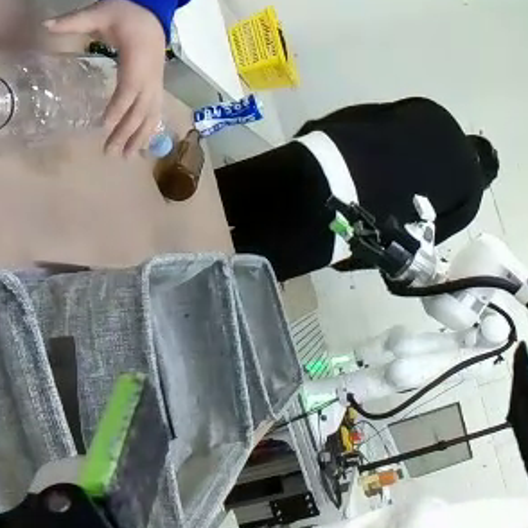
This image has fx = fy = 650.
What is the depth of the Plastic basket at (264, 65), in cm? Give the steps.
Real size ≈ 28.0 cm
Opposite edges: (248, 18), (274, 89)
Apparent size = √((274 - 248)² + (89 - 18)²) = 76 px
Distance = focal length × real size / apparent size = 650 × 28.0 / 76 = 239.5 cm
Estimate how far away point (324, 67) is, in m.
3.825
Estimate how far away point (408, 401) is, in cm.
200.2
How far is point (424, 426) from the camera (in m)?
2.693
